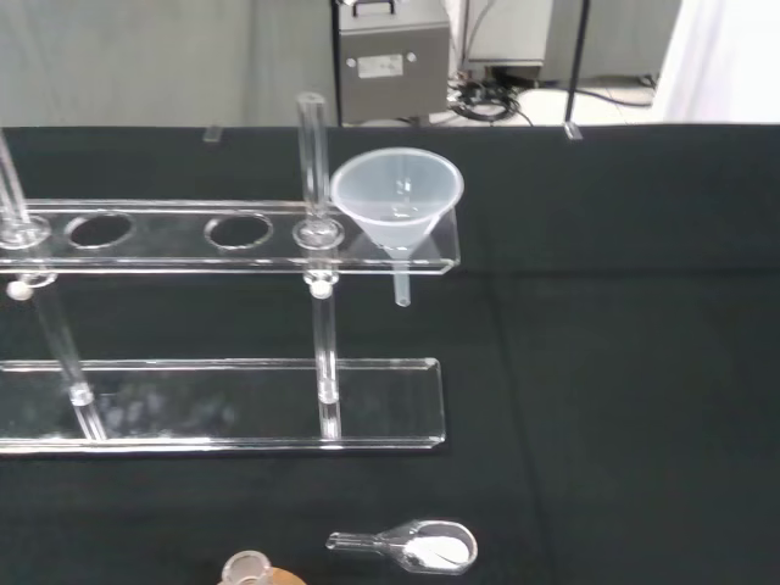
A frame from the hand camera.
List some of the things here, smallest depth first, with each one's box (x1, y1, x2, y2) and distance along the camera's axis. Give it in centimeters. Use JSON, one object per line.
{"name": "white plastic funnel", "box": [332, 147, 464, 306], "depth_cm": 52.9}
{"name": "clear scoop", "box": [327, 520, 478, 575], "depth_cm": 52.9}
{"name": "clear acrylic rack", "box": [0, 94, 459, 453], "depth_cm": 64.3}
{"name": "gray metal box", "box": [339, 0, 450, 123], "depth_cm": 195.7}
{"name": "black cable", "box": [450, 80, 519, 123], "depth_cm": 243.8}

